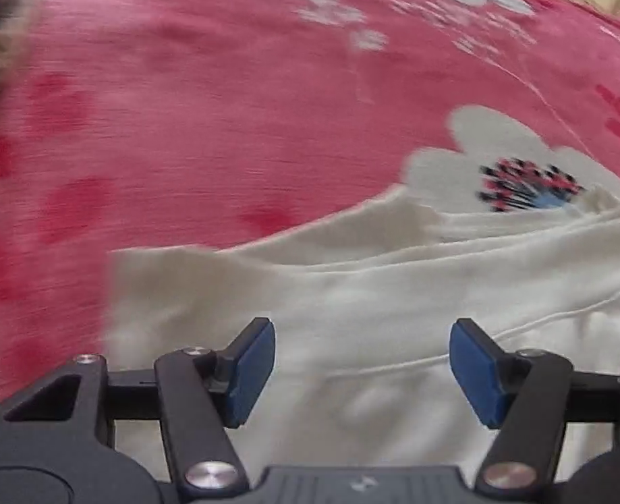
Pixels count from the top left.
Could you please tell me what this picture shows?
A gripper with two open fingers is positioned over a piece of cream-white fabric lying on a pinkish-red floral cloth.
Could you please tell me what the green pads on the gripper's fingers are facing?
The pads are blue, not green; they face each other.
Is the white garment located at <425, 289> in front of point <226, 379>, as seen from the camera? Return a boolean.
False
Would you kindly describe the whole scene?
A pinkish-red cloth printed with pale flowers and darker red shapes fills the background. A cream-white piece of fabric with a visible seam lies on top of it, its upper edge slightly rumpled. At the bottom, a dark gripper reaches in with its two blue-padded fingers held apart.
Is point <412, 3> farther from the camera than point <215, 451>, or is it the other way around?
point <412, 3>
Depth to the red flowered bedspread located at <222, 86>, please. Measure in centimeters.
34
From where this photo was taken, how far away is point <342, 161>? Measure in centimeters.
31
